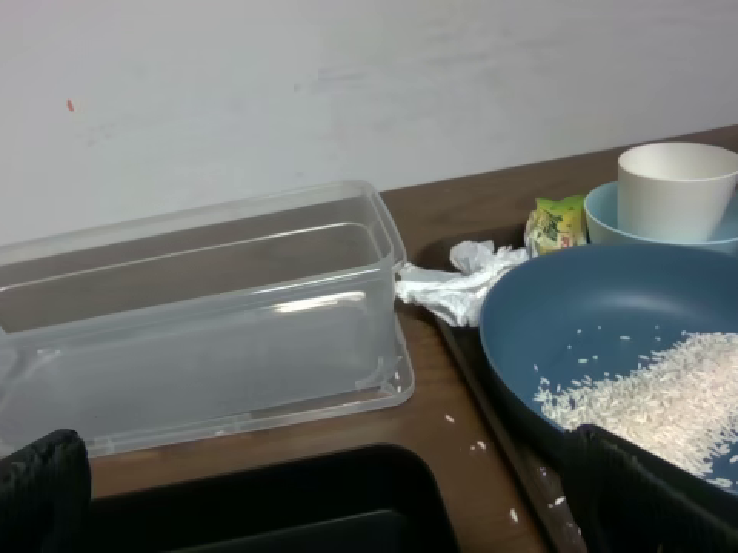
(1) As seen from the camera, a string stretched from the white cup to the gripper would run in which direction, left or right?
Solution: Left
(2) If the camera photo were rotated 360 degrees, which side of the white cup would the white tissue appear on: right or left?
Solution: Left
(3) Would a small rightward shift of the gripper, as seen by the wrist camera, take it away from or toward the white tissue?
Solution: Toward
